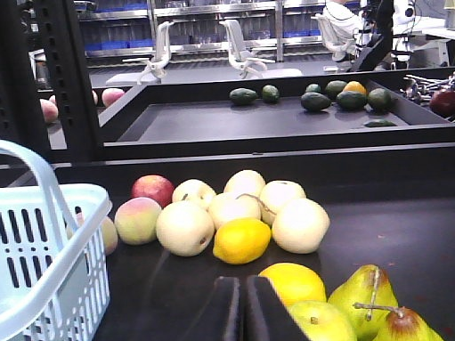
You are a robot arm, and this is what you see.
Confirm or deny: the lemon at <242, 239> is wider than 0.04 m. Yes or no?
Yes.
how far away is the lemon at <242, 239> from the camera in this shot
Somewhere near 0.616 m.
